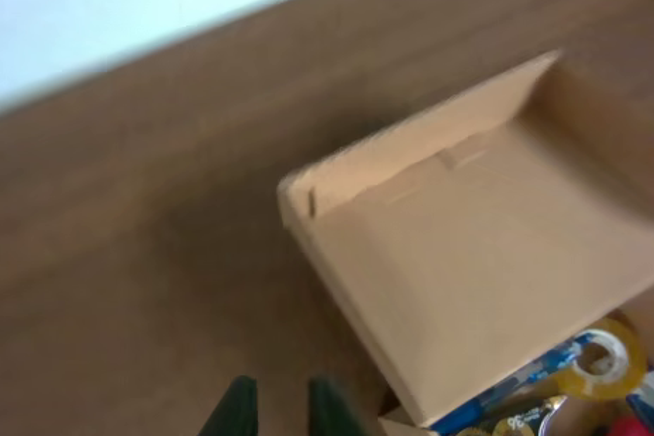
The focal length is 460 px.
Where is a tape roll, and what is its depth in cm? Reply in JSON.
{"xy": [605, 381], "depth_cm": 30.0}
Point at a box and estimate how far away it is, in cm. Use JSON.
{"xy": [520, 215], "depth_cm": 27.0}
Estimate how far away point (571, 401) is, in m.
0.320
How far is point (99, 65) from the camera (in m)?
0.393
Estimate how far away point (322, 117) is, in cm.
38.6
